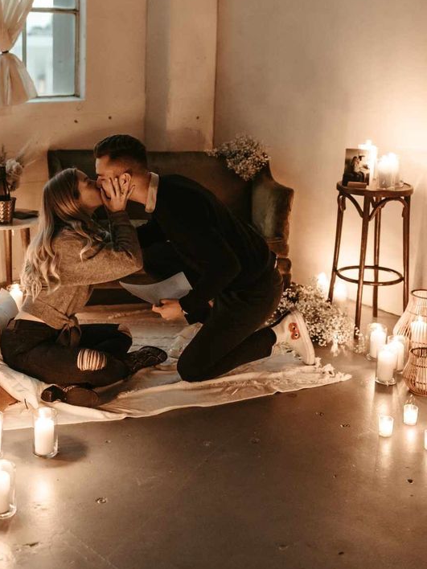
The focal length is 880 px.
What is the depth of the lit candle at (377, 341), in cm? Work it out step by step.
Edges: (379, 323), (375, 360)
Real size ≈ 18.6 cm
Size in pixels = √((379 − 375)² + (360 − 323)²) = 37 px
Distance from the camera = focal length × real size / size in pixels = 880 × 18.6 / 37 = 442.4 cm
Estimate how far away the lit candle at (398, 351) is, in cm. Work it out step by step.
Edges: (391, 336), (402, 371)
Real size ≈ 17.6 cm
Size in pixels = √((402 − 391)² + (371 − 336)²) = 37 px
Distance from the camera = focal length × real size / size in pixels = 880 × 17.6 / 37 = 418.6 cm
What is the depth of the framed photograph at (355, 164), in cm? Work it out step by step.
Edges: (355, 148), (355, 184)
Real size ≈ 19.6 cm
Size in pixels = 184 − 148 = 36 px
Distance from the camera = focal length × real size / size in pixels = 880 × 19.6 / 36 = 479.1 cm
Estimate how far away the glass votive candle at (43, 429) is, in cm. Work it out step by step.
Edges: (45, 406), (45, 458)
Real size ≈ 20.2 cm
Size in pixels = 458 − 406 = 52 px
Distance from the camera = focal length × real size / size in pixels = 880 × 20.2 / 52 = 341.8 cm
